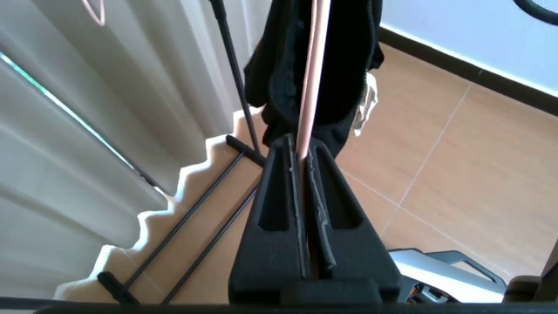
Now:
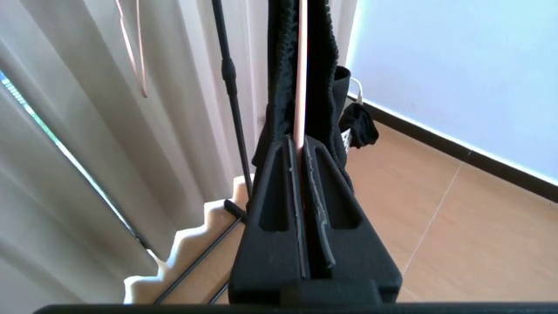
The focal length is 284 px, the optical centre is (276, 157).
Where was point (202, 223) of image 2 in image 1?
[205, 159]
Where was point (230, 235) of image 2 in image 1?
[235, 169]
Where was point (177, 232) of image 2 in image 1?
[181, 169]
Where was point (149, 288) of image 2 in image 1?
[162, 221]
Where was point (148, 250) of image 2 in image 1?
[155, 187]
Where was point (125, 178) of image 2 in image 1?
[120, 118]
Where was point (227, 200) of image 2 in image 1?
[228, 135]
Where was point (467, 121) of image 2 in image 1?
[482, 36]
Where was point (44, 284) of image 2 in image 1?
[63, 224]
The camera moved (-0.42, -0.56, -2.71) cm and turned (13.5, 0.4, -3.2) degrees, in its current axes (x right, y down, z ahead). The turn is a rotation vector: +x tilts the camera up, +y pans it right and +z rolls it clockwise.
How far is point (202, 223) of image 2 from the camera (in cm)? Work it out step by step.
Match in image 1: (205, 159)
Lens distortion: small
With the camera's turn undone = (205, 159) rotated by (-13.5, -0.4, 3.2) degrees = (199, 223)
Shift in x = 199 - 202 = -3 px, too small to triangulate
Estimated depth ≈ 127.8 cm
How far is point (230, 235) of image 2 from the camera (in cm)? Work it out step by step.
Match in image 1: (235, 169)
Lens distortion: small
With the camera's turn undone = (235, 169) rotated by (-13.5, -0.4, 3.2) degrees = (229, 236)
Shift in x = 229 - 230 = -1 px, too small to triangulate
Estimated depth ≈ 128.2 cm
